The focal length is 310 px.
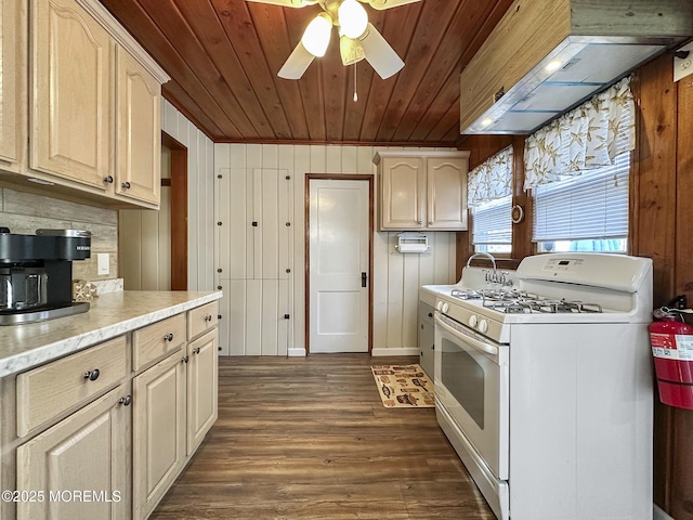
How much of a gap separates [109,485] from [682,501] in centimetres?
219

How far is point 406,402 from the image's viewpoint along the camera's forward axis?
2482 mm

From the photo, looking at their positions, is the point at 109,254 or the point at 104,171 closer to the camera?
the point at 104,171

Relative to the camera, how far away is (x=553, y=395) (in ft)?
4.37

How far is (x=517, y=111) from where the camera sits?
1816 mm

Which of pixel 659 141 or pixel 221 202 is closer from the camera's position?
pixel 659 141

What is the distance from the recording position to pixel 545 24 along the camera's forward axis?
1.28 meters

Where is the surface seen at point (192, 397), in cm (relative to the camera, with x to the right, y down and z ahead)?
(-82, 73, 166)

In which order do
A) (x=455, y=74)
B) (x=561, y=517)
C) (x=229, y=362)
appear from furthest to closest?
(x=229, y=362)
(x=455, y=74)
(x=561, y=517)

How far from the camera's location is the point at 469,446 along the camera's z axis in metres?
1.60

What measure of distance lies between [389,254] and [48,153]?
2.96 meters

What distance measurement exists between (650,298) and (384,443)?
1.59 meters

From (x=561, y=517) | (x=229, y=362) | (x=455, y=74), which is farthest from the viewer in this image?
(x=229, y=362)

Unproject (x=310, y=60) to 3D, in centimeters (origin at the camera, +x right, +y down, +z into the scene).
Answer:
(-19, -105, 164)

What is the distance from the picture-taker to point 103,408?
1030mm

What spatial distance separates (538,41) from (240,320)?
3399 millimetres

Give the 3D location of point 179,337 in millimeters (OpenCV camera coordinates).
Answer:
(-812, 376, 1514)

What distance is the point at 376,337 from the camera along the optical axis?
11.9 ft

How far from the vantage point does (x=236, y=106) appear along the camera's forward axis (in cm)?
272

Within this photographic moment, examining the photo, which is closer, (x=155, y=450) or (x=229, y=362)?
(x=155, y=450)

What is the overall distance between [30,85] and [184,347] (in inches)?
47.2

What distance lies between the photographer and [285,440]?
200 centimetres

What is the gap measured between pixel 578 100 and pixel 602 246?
2.67 ft
